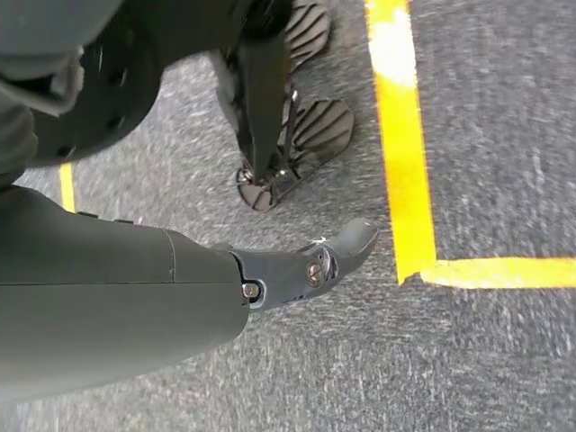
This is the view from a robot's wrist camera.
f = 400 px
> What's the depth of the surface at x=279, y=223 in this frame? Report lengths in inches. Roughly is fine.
The camera sees the surface at x=279, y=223 at a depth of 26 in.
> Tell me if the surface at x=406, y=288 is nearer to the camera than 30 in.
yes
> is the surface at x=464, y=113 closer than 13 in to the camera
no
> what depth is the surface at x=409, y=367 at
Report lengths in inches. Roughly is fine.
Relative to the camera, the surface at x=409, y=367 sits at a depth of 23 in.
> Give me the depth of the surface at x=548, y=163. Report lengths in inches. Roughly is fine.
The distance from the camera to the surface at x=548, y=163 is 19 in.
